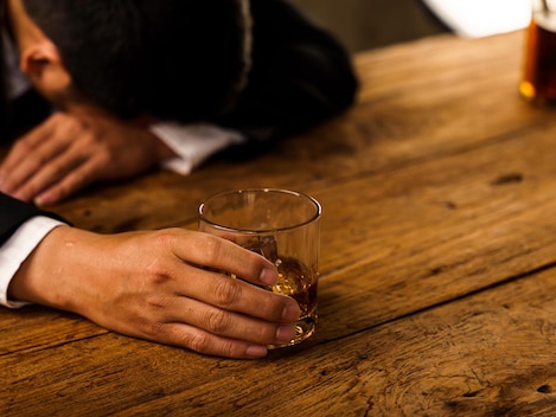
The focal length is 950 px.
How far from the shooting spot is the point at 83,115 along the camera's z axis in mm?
1384

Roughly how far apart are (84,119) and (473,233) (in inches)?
23.1

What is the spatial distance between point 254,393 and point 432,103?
92cm

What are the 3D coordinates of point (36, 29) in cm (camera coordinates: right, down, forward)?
(-34, -25, 132)

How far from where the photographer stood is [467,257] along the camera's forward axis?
1090 millimetres

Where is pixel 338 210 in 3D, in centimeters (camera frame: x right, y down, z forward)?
(8, 0, 123)

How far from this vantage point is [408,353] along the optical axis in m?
0.90

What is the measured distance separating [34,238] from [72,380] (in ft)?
0.67

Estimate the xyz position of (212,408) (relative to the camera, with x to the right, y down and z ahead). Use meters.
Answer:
(-0.06, 0.17, 0.82)

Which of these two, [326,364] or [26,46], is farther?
[26,46]

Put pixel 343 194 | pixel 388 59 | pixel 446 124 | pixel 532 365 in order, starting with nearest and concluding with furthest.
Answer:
pixel 532 365 < pixel 343 194 < pixel 446 124 < pixel 388 59

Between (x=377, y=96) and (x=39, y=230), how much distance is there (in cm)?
84

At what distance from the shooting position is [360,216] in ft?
3.97

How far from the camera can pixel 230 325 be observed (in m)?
0.87

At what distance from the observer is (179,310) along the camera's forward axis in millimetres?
889

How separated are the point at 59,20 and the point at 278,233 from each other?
1.75 ft

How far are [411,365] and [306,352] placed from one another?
0.33 feet

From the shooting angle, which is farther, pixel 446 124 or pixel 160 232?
pixel 446 124

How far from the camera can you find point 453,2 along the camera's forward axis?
2.94 m

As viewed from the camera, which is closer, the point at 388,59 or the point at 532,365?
the point at 532,365

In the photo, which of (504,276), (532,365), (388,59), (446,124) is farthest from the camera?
(388,59)

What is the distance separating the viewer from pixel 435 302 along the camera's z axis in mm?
991

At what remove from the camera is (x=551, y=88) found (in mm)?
1589
